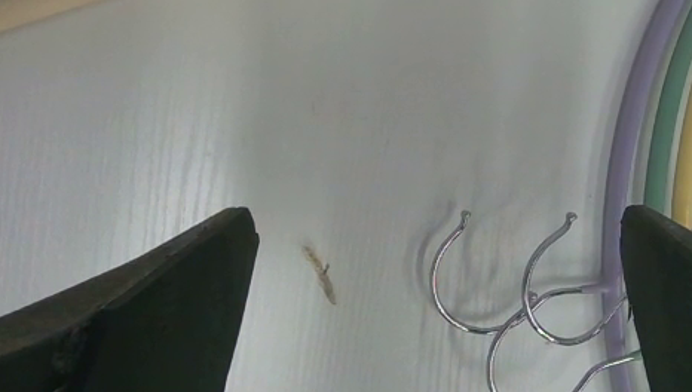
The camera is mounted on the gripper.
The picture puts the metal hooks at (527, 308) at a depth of 30.0 cm.
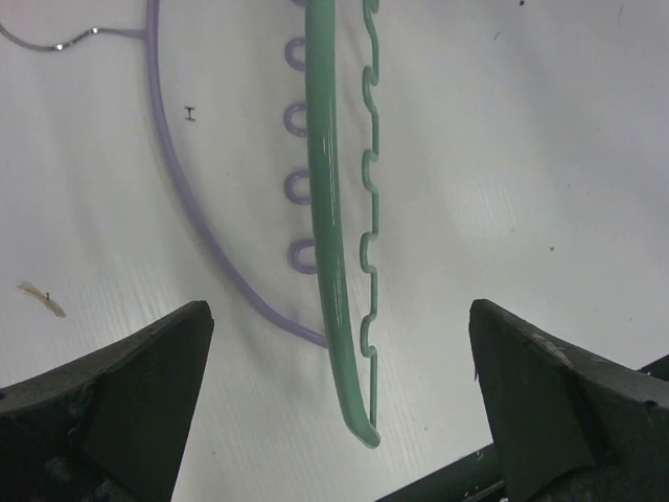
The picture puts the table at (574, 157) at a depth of 37.8 cm.
